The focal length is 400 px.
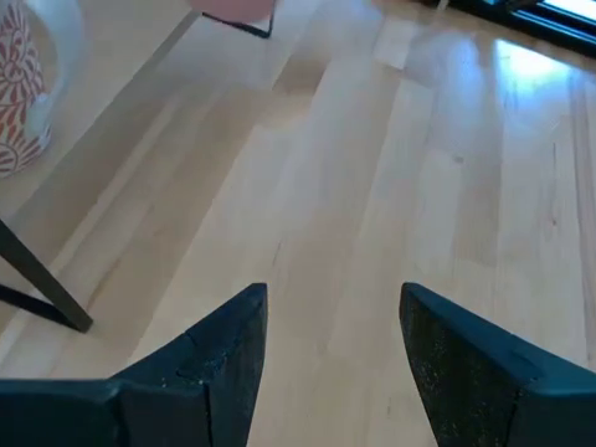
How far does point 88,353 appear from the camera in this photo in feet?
0.98

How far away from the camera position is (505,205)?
0.45 meters

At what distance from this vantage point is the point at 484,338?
7.3 centimetres

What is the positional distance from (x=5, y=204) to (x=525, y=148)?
0.54 meters

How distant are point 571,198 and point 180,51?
0.49 meters

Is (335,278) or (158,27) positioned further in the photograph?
(335,278)

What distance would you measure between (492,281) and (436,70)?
0.31m

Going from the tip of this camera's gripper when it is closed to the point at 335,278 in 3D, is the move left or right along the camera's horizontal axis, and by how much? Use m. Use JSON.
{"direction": "right", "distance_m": 0.025}

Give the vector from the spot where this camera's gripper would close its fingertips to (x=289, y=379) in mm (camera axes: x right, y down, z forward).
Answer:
(-16, 103, 206)

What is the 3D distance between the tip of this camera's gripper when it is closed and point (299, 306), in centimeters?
24.3

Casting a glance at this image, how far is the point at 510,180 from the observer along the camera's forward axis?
47.0 cm

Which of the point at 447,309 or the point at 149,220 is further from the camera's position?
the point at 149,220

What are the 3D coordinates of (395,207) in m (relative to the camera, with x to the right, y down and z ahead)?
(0.101, -0.016, 0.419)

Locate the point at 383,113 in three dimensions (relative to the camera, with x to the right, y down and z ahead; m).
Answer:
(0.103, -0.132, 0.486)

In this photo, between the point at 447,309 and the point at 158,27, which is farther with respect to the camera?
the point at 158,27

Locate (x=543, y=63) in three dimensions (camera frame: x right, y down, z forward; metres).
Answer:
(0.370, -0.241, 0.606)

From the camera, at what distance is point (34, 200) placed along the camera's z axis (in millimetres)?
194

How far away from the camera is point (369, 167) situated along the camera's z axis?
44.0 cm

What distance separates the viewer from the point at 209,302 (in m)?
0.34

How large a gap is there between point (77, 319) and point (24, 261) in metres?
0.10

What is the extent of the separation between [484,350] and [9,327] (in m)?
0.34

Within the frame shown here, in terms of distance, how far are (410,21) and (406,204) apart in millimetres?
330

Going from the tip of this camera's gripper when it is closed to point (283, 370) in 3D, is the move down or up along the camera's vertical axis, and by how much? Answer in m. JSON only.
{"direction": "down", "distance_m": 0.097}

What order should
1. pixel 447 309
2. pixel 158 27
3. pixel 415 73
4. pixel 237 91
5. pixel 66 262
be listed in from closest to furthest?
pixel 447 309, pixel 158 27, pixel 66 262, pixel 237 91, pixel 415 73

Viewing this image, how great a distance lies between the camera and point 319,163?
0.43 m

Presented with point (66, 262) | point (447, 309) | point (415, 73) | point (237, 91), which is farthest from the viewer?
point (415, 73)

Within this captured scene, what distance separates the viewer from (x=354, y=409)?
12.35 inches
